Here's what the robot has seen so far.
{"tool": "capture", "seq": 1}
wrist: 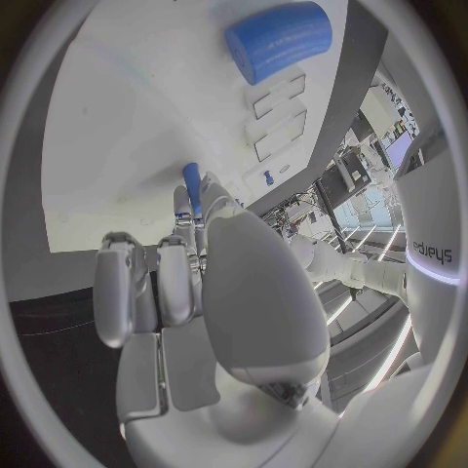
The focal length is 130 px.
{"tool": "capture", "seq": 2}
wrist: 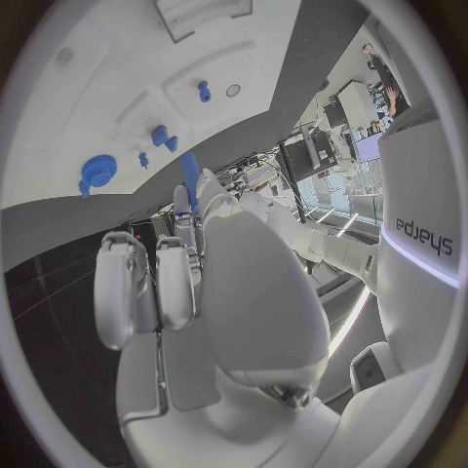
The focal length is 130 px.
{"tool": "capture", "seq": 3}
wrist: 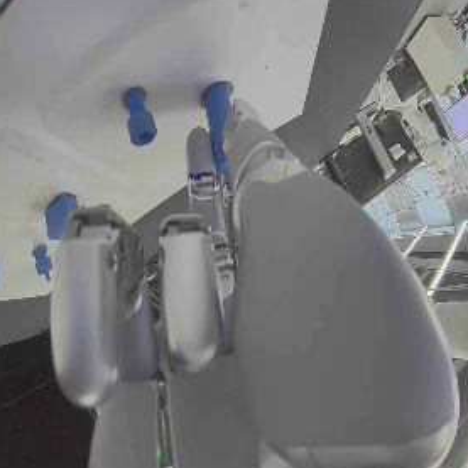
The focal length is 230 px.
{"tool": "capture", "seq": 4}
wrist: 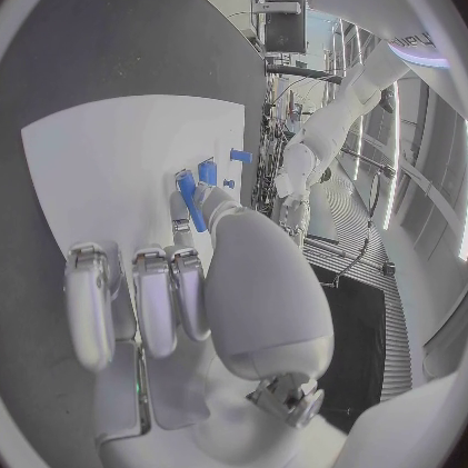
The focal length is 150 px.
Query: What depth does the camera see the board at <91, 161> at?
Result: 6.9 cm
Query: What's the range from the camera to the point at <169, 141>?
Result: 13.6 cm
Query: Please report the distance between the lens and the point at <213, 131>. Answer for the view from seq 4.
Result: 21.2 cm
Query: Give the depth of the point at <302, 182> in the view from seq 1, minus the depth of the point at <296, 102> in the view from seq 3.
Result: 23.5 cm
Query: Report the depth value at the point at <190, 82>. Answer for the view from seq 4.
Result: 14.0 cm
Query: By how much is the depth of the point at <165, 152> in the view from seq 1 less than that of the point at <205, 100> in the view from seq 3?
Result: 3.2 cm
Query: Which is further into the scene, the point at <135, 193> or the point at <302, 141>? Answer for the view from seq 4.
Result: the point at <302, 141>
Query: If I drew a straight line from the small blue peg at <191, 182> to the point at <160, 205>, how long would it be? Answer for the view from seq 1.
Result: 6.6 cm
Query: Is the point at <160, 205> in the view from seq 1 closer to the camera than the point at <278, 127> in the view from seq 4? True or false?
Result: true
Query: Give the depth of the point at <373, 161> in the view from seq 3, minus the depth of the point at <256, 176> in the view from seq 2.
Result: 20.1 cm
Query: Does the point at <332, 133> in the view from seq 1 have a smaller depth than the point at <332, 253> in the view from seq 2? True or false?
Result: true
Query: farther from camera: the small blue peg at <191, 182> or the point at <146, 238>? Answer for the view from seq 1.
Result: the point at <146, 238>
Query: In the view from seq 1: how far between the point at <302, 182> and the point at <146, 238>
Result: 51.2 cm
